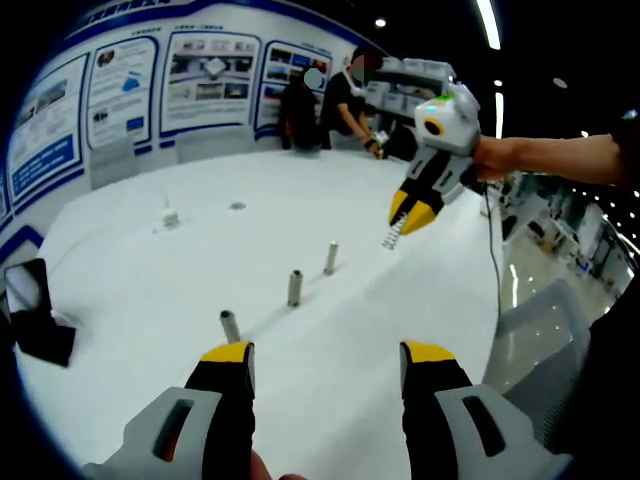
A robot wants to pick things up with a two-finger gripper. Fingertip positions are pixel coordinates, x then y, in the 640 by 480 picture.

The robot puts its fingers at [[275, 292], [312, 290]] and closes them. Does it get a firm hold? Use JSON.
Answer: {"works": true}

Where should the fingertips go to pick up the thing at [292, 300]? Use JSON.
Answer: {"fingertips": [[288, 282], [301, 299]]}

